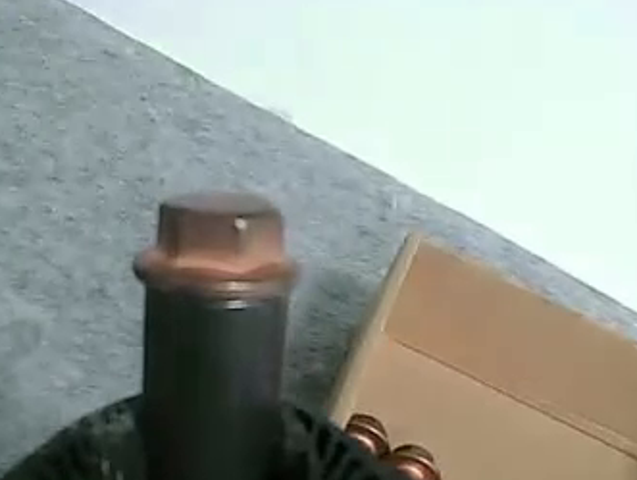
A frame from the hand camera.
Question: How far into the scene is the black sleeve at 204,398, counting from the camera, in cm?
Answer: approximately 10.6 cm

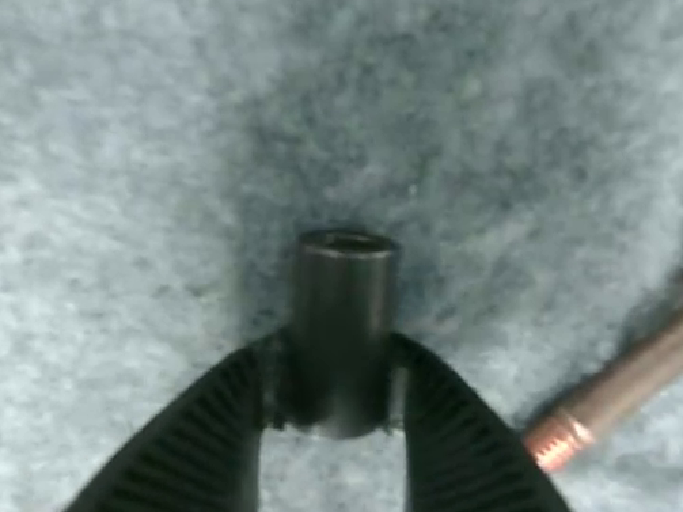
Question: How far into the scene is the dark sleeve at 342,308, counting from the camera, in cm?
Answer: approximately 9.7 cm

